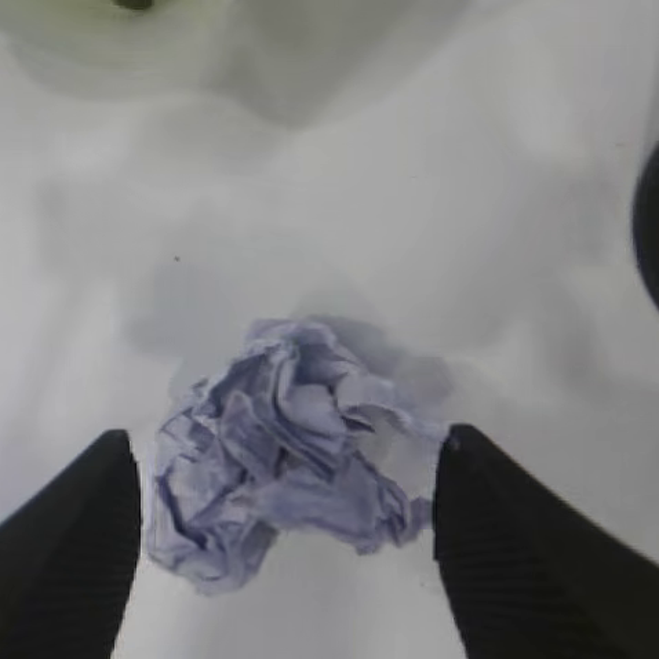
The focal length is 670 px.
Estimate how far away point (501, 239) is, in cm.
19.2
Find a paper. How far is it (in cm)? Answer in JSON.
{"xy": [287, 470], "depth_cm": 13.9}
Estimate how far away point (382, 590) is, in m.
0.188
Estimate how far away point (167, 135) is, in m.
0.191
